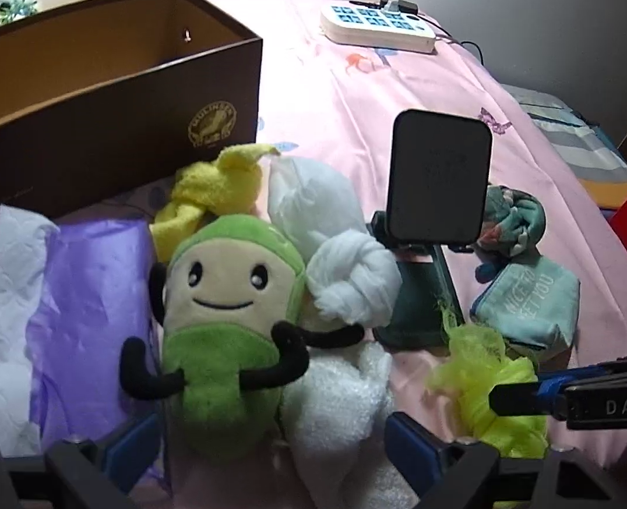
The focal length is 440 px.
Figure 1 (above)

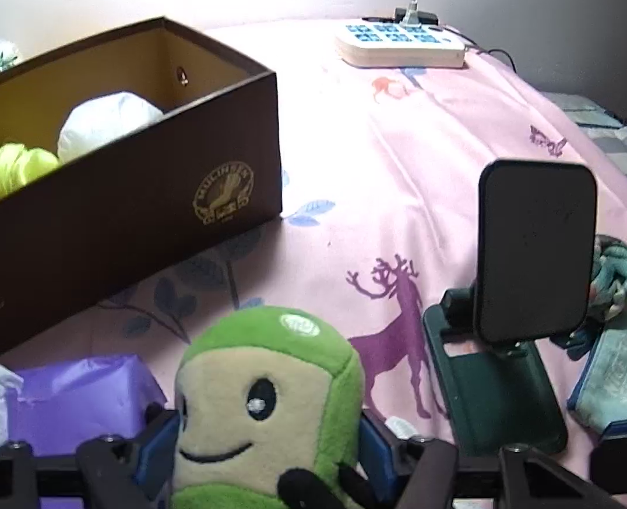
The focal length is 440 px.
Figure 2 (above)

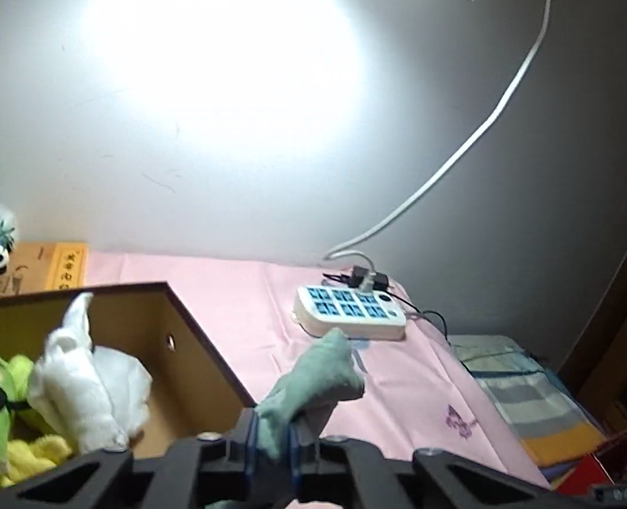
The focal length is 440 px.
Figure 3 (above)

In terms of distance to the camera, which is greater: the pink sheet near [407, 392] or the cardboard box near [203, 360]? the pink sheet
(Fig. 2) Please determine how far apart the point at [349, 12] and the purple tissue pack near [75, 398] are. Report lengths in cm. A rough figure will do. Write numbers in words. seventy centimetres
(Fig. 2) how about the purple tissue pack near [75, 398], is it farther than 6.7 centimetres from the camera yep
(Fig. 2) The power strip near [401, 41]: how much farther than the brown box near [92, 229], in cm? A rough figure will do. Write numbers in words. twenty-nine centimetres
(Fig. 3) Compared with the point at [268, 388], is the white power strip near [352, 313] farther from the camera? yep
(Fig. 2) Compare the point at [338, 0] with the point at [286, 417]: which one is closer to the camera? the point at [286, 417]
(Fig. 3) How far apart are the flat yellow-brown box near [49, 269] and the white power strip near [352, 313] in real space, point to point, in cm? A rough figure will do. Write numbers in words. forty-six centimetres
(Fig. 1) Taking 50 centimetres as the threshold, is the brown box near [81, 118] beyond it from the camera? nope
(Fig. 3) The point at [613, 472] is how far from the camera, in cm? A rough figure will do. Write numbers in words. sixty centimetres
